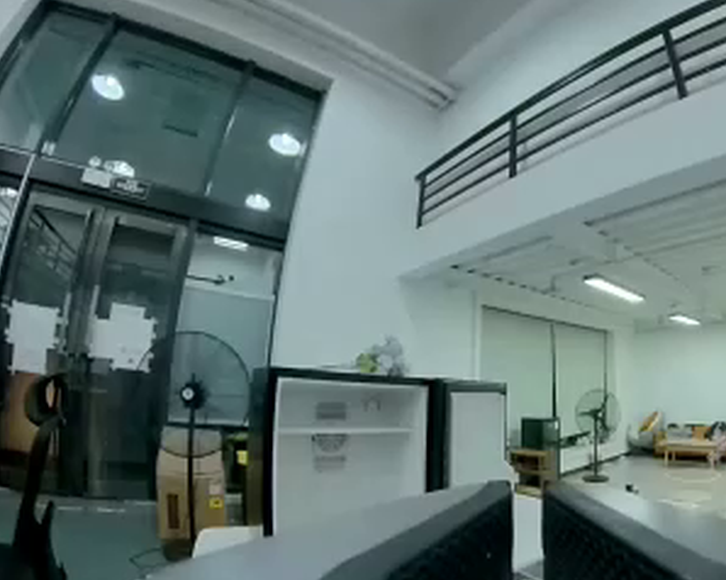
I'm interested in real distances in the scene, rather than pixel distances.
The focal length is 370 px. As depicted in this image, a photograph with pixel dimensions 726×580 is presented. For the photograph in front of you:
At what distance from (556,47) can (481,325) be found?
337.6cm

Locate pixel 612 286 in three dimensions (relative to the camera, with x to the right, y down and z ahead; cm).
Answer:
(251.9, -4.8, 317.7)

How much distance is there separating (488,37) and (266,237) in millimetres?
3293

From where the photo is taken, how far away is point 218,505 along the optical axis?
107.91 inches

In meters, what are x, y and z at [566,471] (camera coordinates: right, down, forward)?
(2.884, 2.861, 4.645)

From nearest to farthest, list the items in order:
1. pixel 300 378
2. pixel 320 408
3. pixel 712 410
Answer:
pixel 300 378 < pixel 320 408 < pixel 712 410

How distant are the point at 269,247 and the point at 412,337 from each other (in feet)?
5.83

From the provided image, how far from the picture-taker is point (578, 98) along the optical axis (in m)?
2.40

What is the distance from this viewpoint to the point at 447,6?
386.2cm

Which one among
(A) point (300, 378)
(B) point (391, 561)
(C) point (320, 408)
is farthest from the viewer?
(C) point (320, 408)

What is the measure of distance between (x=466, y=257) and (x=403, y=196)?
1.37 metres

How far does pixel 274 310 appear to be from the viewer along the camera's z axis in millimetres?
3912

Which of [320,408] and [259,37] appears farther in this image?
[259,37]

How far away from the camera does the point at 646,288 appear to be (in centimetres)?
365.9

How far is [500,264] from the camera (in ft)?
12.76

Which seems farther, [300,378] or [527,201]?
[527,201]

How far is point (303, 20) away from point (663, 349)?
24.379ft

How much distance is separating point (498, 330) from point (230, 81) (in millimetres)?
4515

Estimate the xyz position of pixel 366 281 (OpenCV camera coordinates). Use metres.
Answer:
(0.034, -0.088, 3.960)

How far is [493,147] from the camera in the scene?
3.23m

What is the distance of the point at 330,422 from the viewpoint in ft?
3.54

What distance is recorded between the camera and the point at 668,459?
4319mm

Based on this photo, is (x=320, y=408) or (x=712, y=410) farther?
(x=712, y=410)
